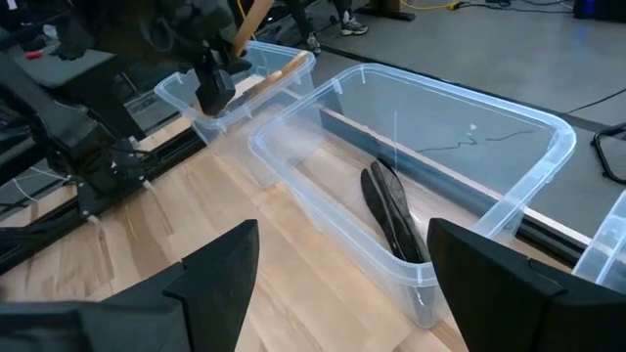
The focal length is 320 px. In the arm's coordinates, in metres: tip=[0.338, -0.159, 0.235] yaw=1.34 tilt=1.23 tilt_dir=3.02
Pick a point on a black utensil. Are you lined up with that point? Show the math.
Black utensil: pixel (392, 211)
Going straight down, the gripper lands: below the picture
Gap right in the picture ≈ 0.014 m
Gap up in the picture ≈ 0.210 m
Picture right, in the arm's axes = (cos(yaw), sin(yaw)) = (cos(1.34), sin(1.34)) = (0.229, 0.973)
Picture up, in the arm's axes = (-sin(yaw), cos(yaw)) = (-0.973, 0.229)
Move = gap right × picture right + gap up × picture up = 0.014 × (0.229, 0.973) + 0.210 × (-0.973, 0.229) = (-0.201, 0.062) m
New position = tip + move = (0.338, -0.159) + (-0.201, 0.062) = (0.137, -0.097) m
Length of the move = √((-0.201)² + 0.062²) = 0.210 m
Lined up (within 0.02 m)? 0.210 ≥ 0.02, so no
